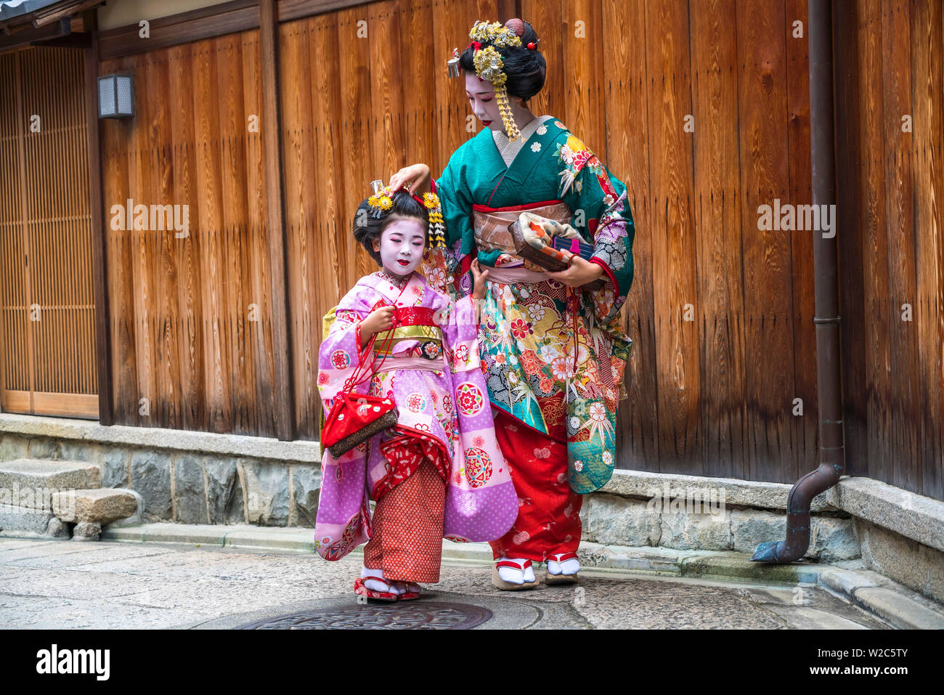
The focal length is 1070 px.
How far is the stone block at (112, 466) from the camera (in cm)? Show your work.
Edge pixels: (112, 445), (112, 487)
True span ≈ 30.9 cm
Span in pixels = 487 - 445 = 42 px
Depth = focal length × true span / span in pixels = 1070 × 30.9 / 42 = 787.2 cm
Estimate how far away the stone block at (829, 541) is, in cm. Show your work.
Edge pixels: (805, 555), (861, 555)
True span ≈ 25.1 cm
Span in pixels = 861 - 805 = 56 px
Depth = focal length × true span / span in pixels = 1070 × 25.1 / 56 = 479.6 cm
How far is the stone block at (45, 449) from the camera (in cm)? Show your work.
Edge pixels: (23, 437), (62, 457)
True span ≈ 34.1 cm
Span in pixels = √((62 - 23)² + (457 - 437)²) = 44 px
Depth = focal length × true span / span in pixels = 1070 × 34.1 / 44 = 829.2 cm
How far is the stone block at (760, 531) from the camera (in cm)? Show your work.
Edge pixels: (730, 529), (785, 529)
True span ≈ 26.0 cm
Span in pixels = 785 - 730 = 55 px
Depth = focal length × true span / span in pixels = 1070 × 26.0 / 55 = 505.8 cm
